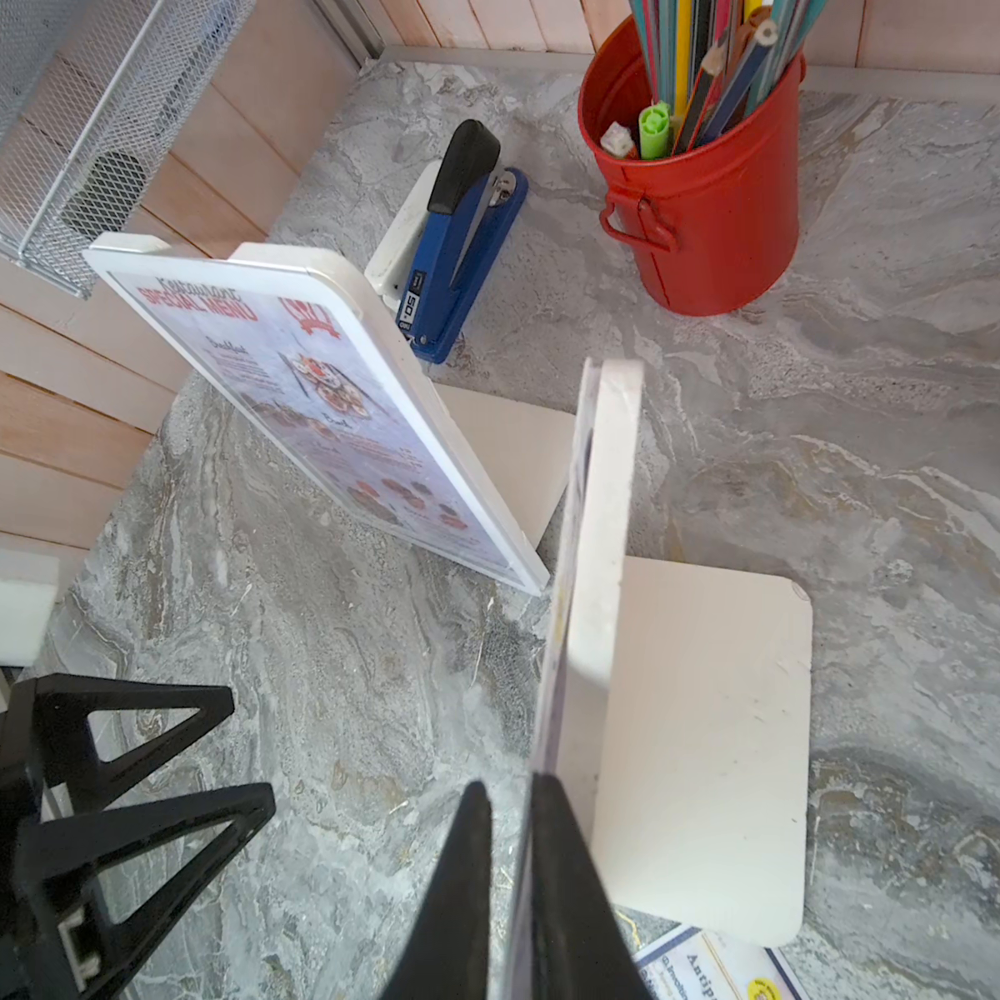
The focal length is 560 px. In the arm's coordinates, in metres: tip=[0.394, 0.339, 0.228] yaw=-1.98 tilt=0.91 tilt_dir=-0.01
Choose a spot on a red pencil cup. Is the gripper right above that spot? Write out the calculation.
Red pencil cup: at (702, 198)
Spot straight below the gripper: (710, 750)
Gap right in the image ≈ 0.034 m
Gap up in the image ≈ 0.220 m
Image right, in the arm's axes = (cos(yaw), sin(yaw)) = (cos(-1.98), sin(-1.98)) = (-0.398, -0.917)
Image up, in the arm's axes = (-sin(yaw), cos(yaw)) = (0.917, -0.398)
Move = gap right × image right + gap up × image up = 0.034 × (-0.398, -0.917) + 0.220 × (0.917, -0.398) = (0.188, -0.119) m
Goal = tip + move = (0.394, 0.339) + (0.188, -0.119) = (0.582, 0.220) m
Distance to move = √(0.188² + (-0.119)²) = 0.222 m
Lined up (within 0.02 m)? 0.222 ≥ 0.02, so no
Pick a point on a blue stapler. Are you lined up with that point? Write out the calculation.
Blue stapler: at (460, 235)
Spot straight below the gripper: (710, 750)
Gap right in the image ≈ -0.130 m
Gap up in the image ≈ 0.311 m
Image right, in the arm's axes = (cos(yaw), sin(yaw)) = (cos(-1.98), sin(-1.98)) = (-0.398, -0.917)
Image up, in the arm's axes = (-sin(yaw), cos(yaw)) = (0.917, -0.398)
Move = gap right × image right + gap up × image up = -0.130 × (-0.398, -0.917) + 0.311 × (0.917, -0.398) = (0.337, -0.005) m
Goal = tip + move = (0.394, 0.339) + (0.337, -0.005) = (0.731, 0.334) m
Distance to move = √(0.337² + (-0.005)²) = 0.337 m
Lined up (within 0.02 m)? 0.337 ≥ 0.02, so no
